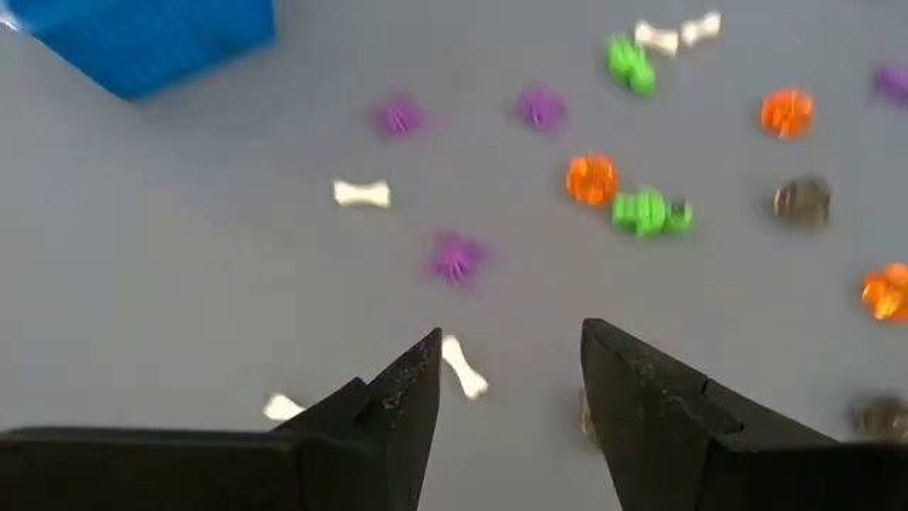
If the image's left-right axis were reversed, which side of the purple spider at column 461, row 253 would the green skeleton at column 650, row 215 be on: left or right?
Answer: left
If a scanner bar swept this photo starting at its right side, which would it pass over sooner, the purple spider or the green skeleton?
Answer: the green skeleton
